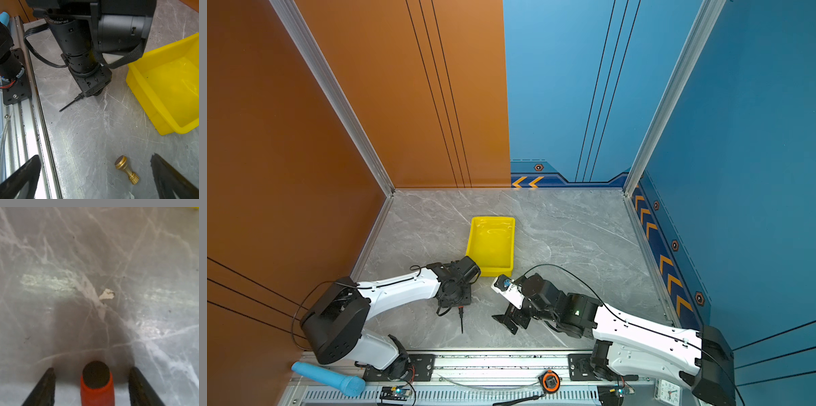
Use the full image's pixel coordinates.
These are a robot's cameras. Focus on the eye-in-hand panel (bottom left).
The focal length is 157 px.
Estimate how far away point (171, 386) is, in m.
0.10
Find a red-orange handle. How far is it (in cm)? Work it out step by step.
Pixel: (97, 402)
Endpoints: (80, 395), (114, 395)
Span in the image = 114 - 80 = 34 px
Physical span ≈ 1.8 cm
Depth = focal length * physical span / span in the image = 157 * 1.8 / 34 = 8.3 cm
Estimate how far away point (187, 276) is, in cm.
8.1
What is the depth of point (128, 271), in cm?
8.1
